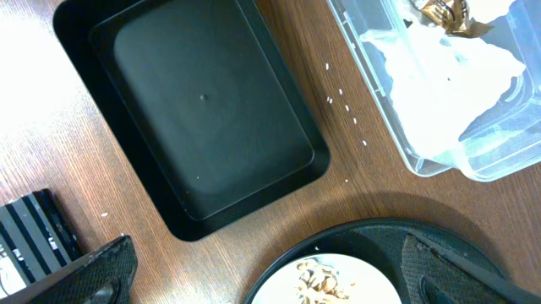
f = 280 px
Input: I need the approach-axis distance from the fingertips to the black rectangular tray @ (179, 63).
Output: The along-axis distance from the fingertips to the black rectangular tray works out to 250 mm.
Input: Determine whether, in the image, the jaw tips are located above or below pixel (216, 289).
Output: The jaw tips appear above pixel (216, 289) in the image.
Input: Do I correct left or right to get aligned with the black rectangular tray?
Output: With respect to the fingers, the black rectangular tray is located on the left.
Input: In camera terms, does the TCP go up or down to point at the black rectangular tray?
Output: For the jaws to point directly at the black rectangular tray, the camera frame direction is up.
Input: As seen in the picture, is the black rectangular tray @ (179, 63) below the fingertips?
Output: No.
